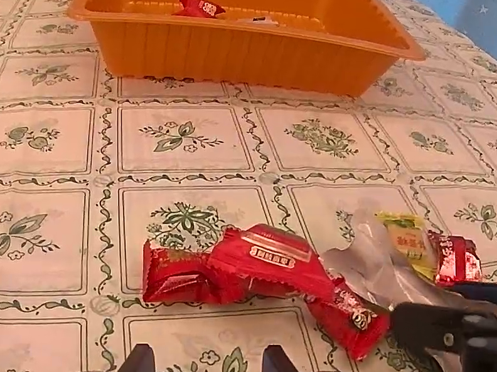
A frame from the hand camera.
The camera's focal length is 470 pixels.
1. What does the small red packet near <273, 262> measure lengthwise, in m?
0.049
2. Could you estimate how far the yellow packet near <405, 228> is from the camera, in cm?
26.0
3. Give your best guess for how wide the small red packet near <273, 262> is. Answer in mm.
29
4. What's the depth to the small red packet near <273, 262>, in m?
0.190
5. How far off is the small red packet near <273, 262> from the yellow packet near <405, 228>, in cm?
11.5
